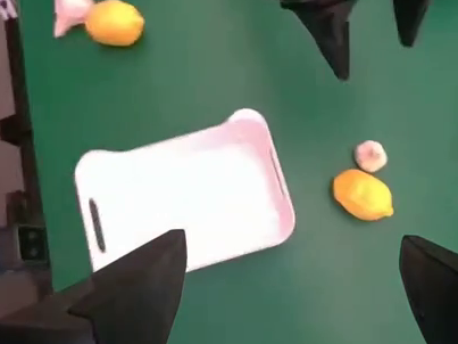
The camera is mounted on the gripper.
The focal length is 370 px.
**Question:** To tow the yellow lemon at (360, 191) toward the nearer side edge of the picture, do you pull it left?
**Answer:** no

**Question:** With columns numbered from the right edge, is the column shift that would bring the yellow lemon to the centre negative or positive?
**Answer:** positive

